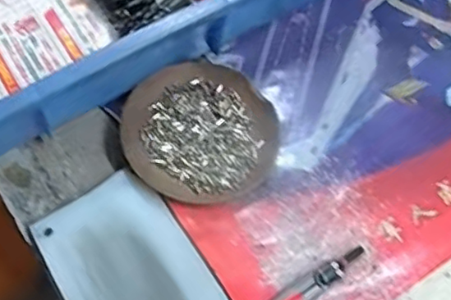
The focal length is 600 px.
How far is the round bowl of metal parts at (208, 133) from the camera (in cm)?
45.5
